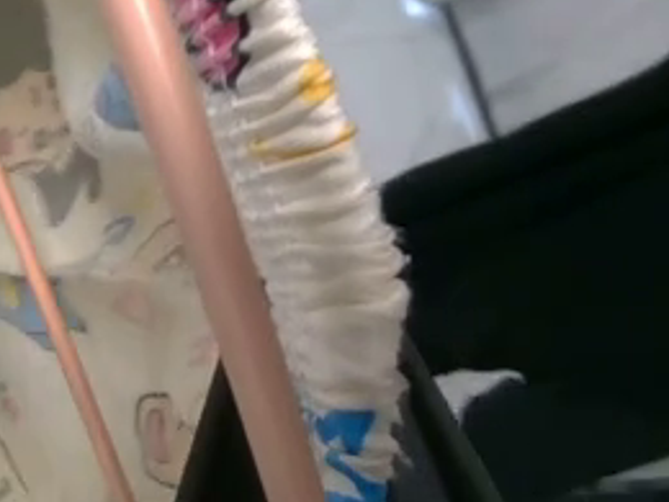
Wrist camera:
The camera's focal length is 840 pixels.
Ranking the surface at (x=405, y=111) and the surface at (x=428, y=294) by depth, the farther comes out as the surface at (x=405, y=111).
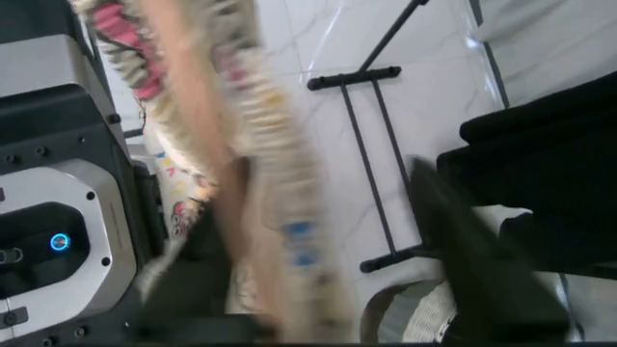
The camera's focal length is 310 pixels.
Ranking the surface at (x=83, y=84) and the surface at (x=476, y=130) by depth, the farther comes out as the surface at (x=476, y=130).
